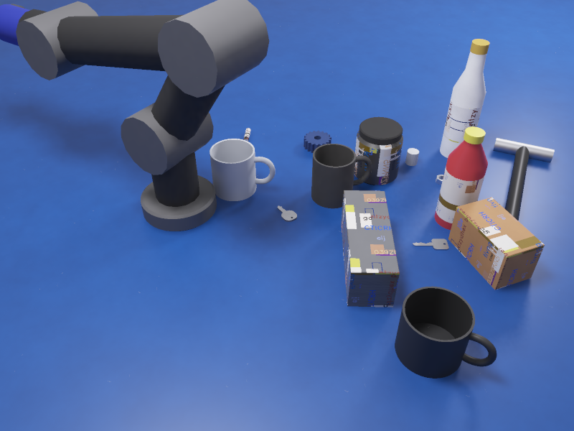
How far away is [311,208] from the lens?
0.97m

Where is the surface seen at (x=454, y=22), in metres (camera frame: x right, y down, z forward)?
(0.510, -0.587, 1.655)

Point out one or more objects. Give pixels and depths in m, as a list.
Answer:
- bottle (466, 98): 1.003 m
- mug (335, 177): 0.927 m

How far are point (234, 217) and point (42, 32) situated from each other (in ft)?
1.38

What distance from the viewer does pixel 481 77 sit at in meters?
0.99

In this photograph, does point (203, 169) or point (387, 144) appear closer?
point (387, 144)

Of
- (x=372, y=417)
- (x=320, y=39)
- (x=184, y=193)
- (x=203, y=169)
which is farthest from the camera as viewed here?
(x=320, y=39)

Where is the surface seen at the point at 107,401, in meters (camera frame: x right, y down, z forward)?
(-0.224, 0.233, 0.679)

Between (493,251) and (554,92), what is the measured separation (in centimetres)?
70.4

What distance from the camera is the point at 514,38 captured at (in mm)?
1562

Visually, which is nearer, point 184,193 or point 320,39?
point 184,193

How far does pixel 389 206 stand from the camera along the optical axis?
97.5 centimetres

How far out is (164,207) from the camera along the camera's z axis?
91.6 cm

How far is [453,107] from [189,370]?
0.68 m

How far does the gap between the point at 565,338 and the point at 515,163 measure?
1.315 feet

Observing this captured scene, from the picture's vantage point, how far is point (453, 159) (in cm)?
85.9

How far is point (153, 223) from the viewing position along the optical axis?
36.25 inches

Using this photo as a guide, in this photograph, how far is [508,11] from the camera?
1731 millimetres
